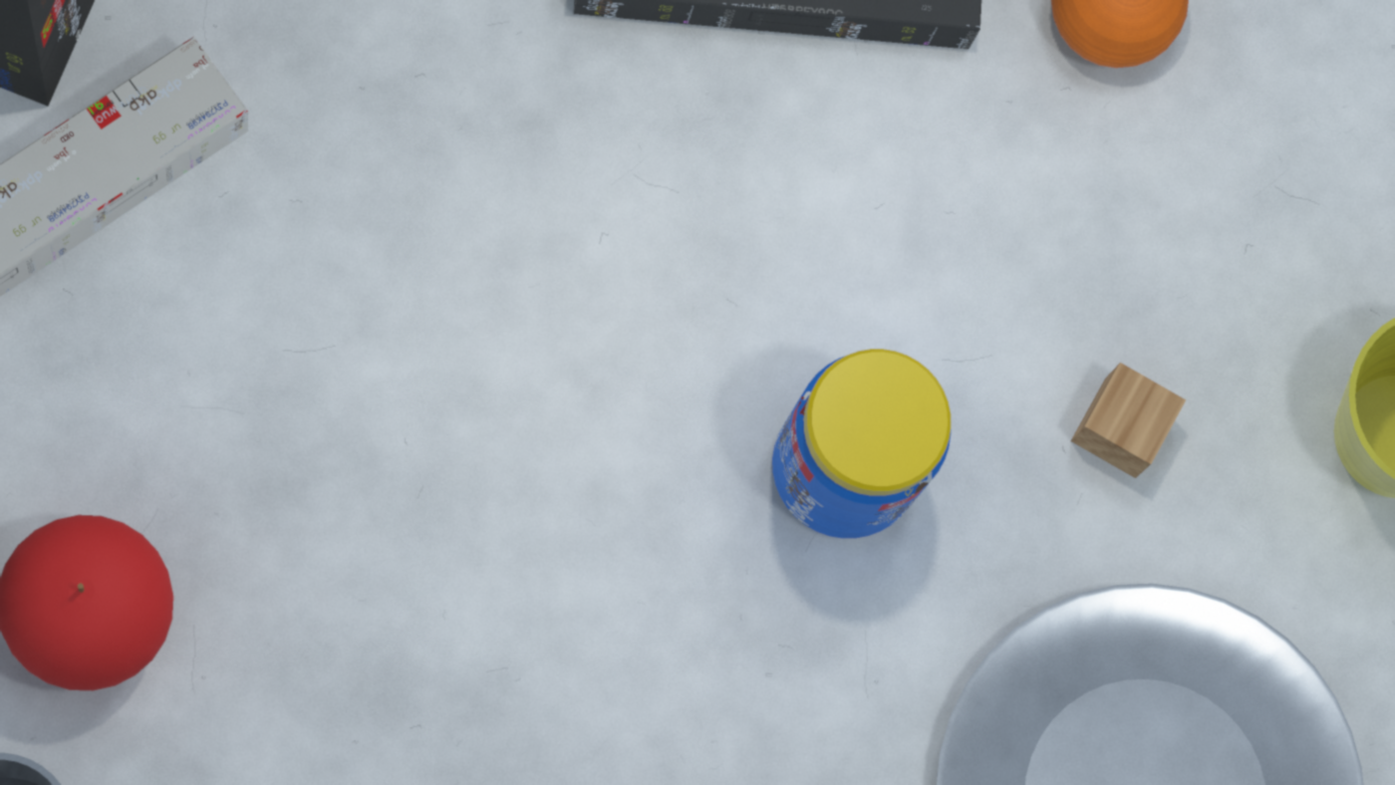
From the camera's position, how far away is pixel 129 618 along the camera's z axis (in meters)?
1.809

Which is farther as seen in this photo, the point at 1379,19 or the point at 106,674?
the point at 1379,19

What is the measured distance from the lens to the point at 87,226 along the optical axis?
6.205 ft

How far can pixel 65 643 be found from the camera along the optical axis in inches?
71.04

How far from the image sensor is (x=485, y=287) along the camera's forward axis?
1.926m

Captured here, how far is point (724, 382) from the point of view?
6.326ft

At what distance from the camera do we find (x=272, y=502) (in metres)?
1.895

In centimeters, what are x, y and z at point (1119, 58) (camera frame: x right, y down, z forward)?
(20.1, -15.9, 194.2)

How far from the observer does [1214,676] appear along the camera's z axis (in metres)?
1.915

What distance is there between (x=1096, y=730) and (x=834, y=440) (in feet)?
0.688

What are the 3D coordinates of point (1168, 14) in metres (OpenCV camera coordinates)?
(0.223, -0.179, 1.933)

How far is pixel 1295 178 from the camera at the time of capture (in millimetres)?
1978

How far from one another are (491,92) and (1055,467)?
0.323 metres

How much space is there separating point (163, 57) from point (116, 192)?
2.70 inches

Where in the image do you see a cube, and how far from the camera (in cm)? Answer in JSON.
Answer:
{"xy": [1128, 420], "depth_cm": 190.7}

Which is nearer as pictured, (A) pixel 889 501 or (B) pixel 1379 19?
(A) pixel 889 501

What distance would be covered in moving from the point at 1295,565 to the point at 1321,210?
17.6 centimetres
